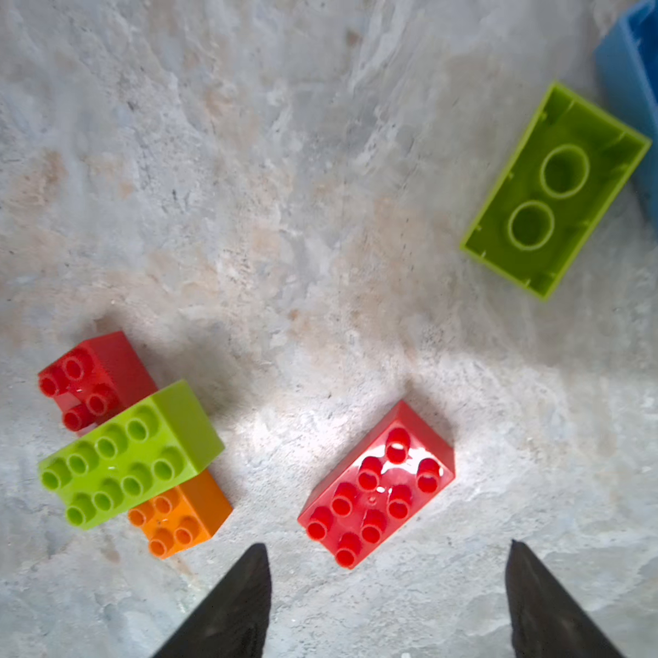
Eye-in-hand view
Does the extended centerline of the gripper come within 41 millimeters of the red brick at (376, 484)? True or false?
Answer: true
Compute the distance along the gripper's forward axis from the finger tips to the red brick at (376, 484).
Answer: about 41 millimeters
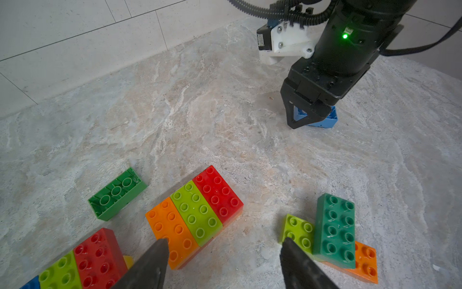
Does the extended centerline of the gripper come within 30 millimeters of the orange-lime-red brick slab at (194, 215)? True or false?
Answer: false
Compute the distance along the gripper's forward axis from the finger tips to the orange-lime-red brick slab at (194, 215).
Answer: about 65 millimeters
